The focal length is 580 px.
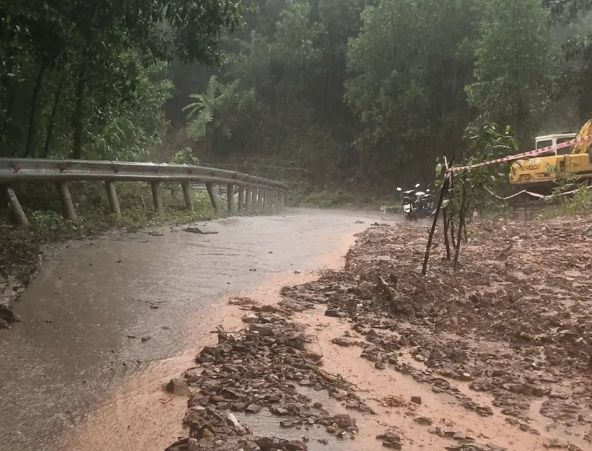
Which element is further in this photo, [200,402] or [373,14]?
[373,14]

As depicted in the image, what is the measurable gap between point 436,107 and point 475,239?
21.5m

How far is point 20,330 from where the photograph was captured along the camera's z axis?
3.82 meters

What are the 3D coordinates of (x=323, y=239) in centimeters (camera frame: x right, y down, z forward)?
(47, 24, 998)

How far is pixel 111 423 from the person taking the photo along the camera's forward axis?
2.80 metres

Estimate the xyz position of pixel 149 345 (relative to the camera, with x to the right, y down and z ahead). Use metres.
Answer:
(-0.97, 0.79, 3.79)

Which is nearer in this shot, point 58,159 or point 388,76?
point 58,159

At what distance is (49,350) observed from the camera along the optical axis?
3.58m

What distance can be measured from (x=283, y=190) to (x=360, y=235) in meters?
10.4

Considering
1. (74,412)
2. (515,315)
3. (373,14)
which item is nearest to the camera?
(74,412)

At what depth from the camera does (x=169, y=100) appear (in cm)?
3923

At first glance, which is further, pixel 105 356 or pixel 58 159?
pixel 58 159

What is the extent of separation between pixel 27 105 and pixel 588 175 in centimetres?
1461

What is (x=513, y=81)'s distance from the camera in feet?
72.0

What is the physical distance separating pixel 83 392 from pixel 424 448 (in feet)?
5.88

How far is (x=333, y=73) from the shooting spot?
110 feet

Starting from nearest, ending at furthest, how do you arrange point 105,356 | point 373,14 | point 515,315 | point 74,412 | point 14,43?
point 74,412 → point 105,356 → point 515,315 → point 14,43 → point 373,14

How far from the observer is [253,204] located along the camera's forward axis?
1671 centimetres

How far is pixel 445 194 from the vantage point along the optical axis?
6649 millimetres

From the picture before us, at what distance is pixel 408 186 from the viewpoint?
3044cm

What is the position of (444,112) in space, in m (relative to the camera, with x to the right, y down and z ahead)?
(7.39, -5.63, 28.80)

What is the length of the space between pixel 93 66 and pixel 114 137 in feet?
13.0

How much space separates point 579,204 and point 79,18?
10258mm
